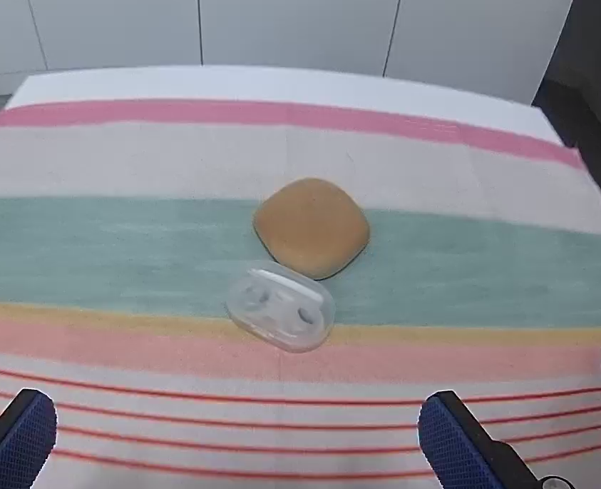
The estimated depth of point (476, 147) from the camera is 34.6 cm.
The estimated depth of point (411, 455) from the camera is 19.0 cm.
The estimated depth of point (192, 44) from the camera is 100.8 cm.
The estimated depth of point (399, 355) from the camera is 22.2 cm.
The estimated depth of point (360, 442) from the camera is 19.1 cm.
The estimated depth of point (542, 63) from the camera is 96.4 cm.
